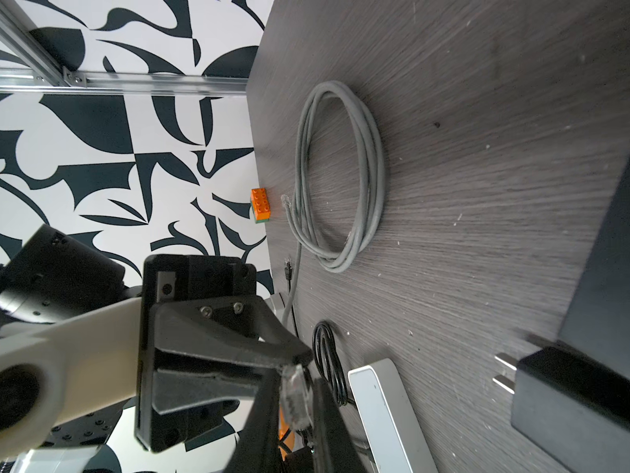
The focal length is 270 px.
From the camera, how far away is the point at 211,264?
0.172 meters

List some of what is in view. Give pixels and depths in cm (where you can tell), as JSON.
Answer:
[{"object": "plug", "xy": [295, 397], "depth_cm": 8.0}, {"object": "grey cable coil", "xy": [340, 175]}]

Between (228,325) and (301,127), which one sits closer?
(228,325)

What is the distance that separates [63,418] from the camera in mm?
113

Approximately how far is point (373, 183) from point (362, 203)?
2.1 centimetres

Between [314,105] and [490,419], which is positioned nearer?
[490,419]

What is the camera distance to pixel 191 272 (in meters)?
0.164

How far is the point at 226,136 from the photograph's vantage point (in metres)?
0.716

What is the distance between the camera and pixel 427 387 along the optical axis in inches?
8.53

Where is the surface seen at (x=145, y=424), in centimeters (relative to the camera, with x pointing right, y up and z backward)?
(-9.0, -9.3, -13.4)

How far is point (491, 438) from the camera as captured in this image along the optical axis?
0.557 feet

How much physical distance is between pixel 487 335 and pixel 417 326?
0.197 feet

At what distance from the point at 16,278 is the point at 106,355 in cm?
8.0

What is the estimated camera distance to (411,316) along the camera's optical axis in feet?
0.731

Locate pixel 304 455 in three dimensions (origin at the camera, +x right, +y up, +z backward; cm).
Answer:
(-0.3, -4.8, -6.1)

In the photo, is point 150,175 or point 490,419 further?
point 150,175

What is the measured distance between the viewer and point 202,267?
0.168 m

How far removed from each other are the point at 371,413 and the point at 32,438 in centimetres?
25.2
